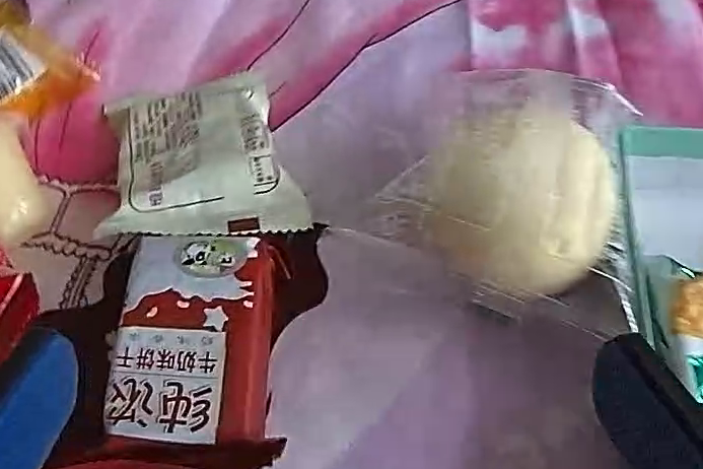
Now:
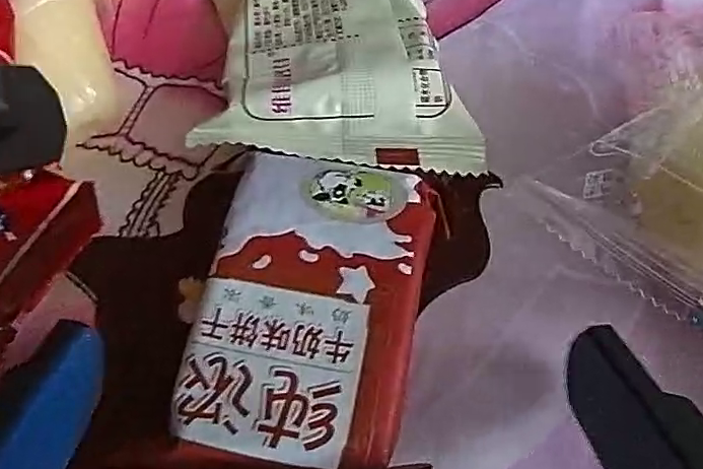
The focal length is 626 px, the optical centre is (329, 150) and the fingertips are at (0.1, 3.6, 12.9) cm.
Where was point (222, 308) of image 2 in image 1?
[129, 346]
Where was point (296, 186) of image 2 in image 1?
[171, 257]
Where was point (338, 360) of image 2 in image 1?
[207, 371]
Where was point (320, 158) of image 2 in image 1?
[187, 234]
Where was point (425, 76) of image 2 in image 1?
[259, 162]
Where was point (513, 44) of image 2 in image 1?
[344, 117]
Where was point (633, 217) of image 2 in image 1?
[421, 246]
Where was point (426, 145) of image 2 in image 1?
[264, 213]
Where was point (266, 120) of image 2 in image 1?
[147, 212]
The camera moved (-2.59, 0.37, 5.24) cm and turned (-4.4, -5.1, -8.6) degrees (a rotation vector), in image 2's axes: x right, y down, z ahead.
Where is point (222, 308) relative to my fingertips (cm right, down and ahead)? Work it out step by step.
Match in image 1: (129, 346)
Lens distortion: too large to triangulate
Depth by eye ≈ 11.0 cm
Right of the camera = (x - centre x) · depth / focal length = (222 - 329) · 11.0 / 626 = -1.9 cm
Down from the camera = (y - centre y) · depth / focal length = (308 - 150) · 11.0 / 626 = 2.8 cm
From the fingertips = (right, down, depth) - fingertips = (-1.9, 2.8, 11.0) - (0.1, 3.6, 12.9) = (-2.0, -0.8, -1.9) cm
Is that point where the fingertips would close? maybe
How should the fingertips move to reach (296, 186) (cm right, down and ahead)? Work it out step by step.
Match in image 1: (171, 257)
Lens distortion: too large to triangulate
Depth by eye ≈ 12.5 cm
Right of the camera = (x - centre x) · depth / focal length = (296 - 329) · 12.5 / 626 = -0.7 cm
Down from the camera = (y - centre y) · depth / focal length = (186 - 150) · 12.5 / 626 = 0.7 cm
From the fingertips = (right, down, depth) - fingertips = (-0.7, 0.7, 12.5) - (0.1, 3.6, 12.9) = (-0.8, -2.9, -0.4) cm
Is that point where the fingertips would close? no
